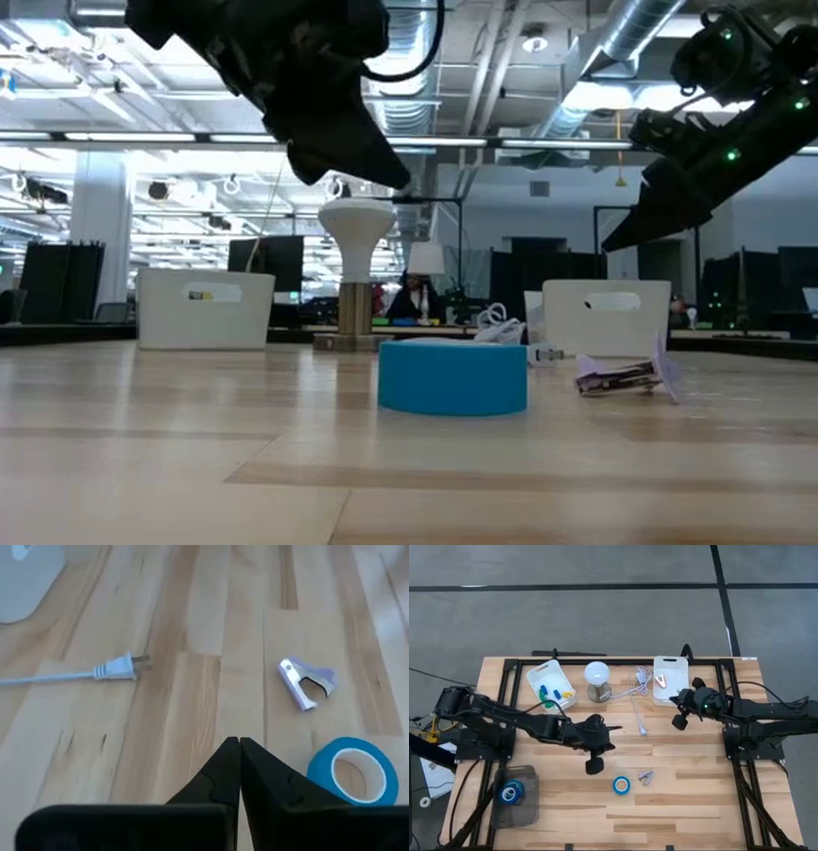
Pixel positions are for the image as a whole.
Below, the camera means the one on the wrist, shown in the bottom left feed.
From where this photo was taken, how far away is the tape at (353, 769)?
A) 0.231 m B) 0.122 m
A
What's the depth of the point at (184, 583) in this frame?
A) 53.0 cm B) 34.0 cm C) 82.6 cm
B
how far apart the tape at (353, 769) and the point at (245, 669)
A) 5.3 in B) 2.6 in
A
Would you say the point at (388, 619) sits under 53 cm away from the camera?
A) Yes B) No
A
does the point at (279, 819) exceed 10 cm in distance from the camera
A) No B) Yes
A
